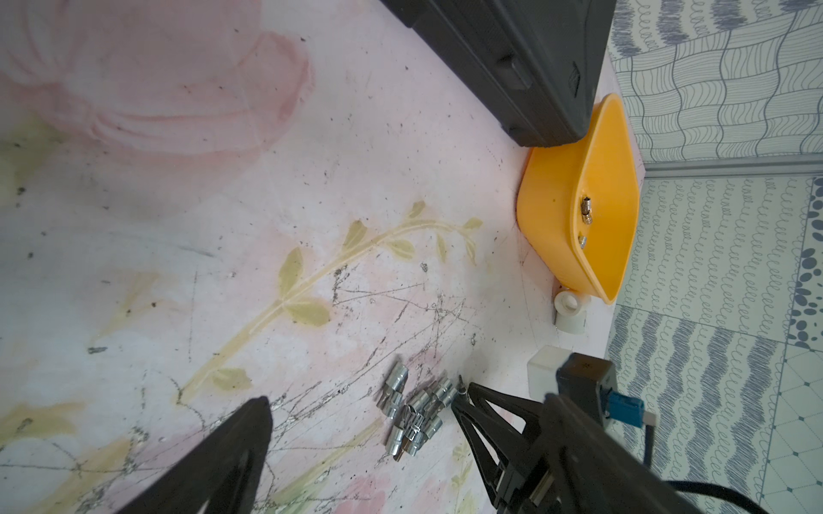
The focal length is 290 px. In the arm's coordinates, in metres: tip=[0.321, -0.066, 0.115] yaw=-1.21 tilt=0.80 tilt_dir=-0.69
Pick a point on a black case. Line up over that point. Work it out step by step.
Black case: at (524, 50)
Where the gripper would land: (294, 328)
Gap right in the picture: about 0.126 m
Gap up in the picture: about 0.158 m
Picture right, in the arm's axes = (cos(yaw), sin(yaw)) = (cos(-1.21), sin(-1.21)) = (0.353, -0.936)
Picture up, in the arm's axes = (-sin(yaw), cos(yaw)) = (0.936, 0.353)
Move = gap right * picture right + gap up * picture up = 0.126 * (0.353, -0.936) + 0.158 * (0.936, 0.353) = (0.192, -0.062) m
Target = tip + move = (0.321, -0.066) + (0.192, -0.062) = (0.513, -0.128) m
Distance to move = sqrt(0.192^2 + (-0.062)^2) = 0.202 m
Lined up before the move (within 0.02 m)? 0.202 >= 0.02, so no
